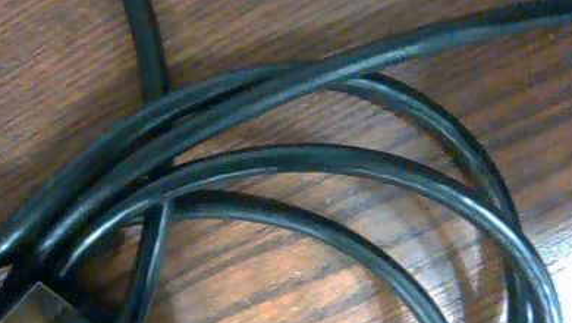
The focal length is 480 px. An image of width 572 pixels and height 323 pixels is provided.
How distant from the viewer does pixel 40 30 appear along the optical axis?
0.097 m

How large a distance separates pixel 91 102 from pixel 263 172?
4.0cm

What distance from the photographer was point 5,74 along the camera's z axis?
0.096 m

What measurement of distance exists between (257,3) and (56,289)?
0.246 ft

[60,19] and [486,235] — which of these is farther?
[486,235]

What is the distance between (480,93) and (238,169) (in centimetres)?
5.9

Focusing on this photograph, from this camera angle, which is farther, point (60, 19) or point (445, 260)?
point (445, 260)

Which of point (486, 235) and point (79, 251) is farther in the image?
point (486, 235)

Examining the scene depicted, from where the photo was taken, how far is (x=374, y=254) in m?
0.111

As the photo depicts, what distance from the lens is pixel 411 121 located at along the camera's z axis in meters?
0.114

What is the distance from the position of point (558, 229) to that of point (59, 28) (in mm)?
126

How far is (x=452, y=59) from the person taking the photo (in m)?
0.114

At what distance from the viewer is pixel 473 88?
0.379 feet

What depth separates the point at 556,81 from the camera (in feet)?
0.389

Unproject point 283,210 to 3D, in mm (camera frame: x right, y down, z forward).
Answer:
(-1, 11, 106)

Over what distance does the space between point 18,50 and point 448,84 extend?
0.095 meters

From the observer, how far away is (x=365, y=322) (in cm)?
11.9

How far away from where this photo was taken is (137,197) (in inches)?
3.74

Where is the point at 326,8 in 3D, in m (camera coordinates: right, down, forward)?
(0.008, -0.033, 0.107)

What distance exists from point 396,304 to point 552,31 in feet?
0.238

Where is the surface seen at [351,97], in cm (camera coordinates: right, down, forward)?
(1.4, -1.4, 11.1)
